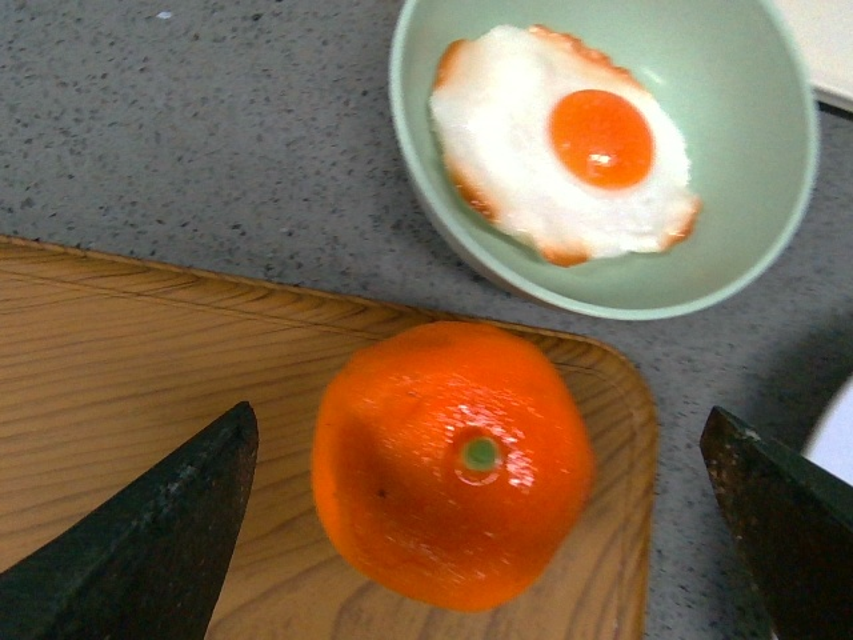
(1) Robot: what's my move to the orange at (452, 460) in my own frame, on all axes? Use a full sentence.
Solution: Using the gripper's own axes, the move from the fingertips to the orange at (452, 460) is 0.5 cm left, 1.4 cm down and 0.5 cm forward.
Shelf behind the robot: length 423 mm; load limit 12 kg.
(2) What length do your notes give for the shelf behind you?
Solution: The shelf's length is given as 423 mm.
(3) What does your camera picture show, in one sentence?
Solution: It shows an orange citrus fruit on a wooden board or tray between two dark gripper fingers, with a fried egg in a pale green bowl behind it.
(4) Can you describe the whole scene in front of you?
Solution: I'm looking down at a speckled grey surface with a wooden board or tray on it, and a shiny orange fruit sits near the board's corner. A pale green bowl holding a fried egg is at the top right, and parts of white objects show at the right edge. My two dark, pointed gripper fingers reach in from the bottom corners.
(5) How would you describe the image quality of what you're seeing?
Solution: Slightly soft and grainy
